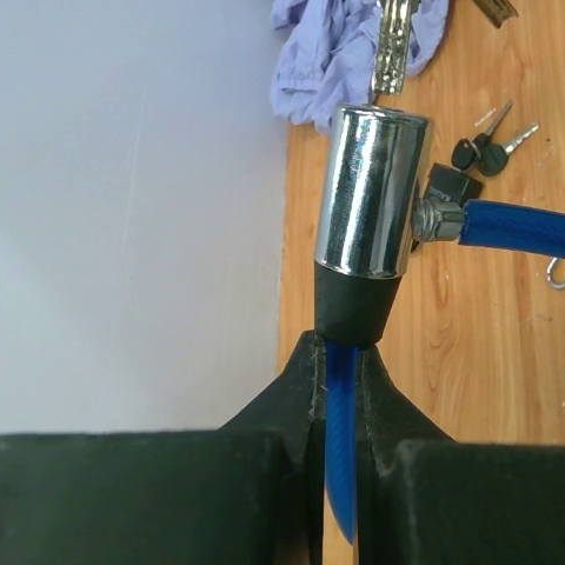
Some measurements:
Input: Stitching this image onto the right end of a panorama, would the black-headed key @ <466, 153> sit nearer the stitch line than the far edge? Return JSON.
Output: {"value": "no"}
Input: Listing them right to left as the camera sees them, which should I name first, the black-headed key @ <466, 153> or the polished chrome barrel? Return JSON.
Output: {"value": "the black-headed key"}
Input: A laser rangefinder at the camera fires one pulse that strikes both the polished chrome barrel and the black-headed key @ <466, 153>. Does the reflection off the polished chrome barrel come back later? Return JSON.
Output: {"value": "no"}
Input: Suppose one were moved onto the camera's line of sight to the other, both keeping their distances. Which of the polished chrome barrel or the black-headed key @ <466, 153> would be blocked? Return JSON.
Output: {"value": "the black-headed key"}
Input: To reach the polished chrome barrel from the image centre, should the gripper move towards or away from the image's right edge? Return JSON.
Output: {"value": "towards"}
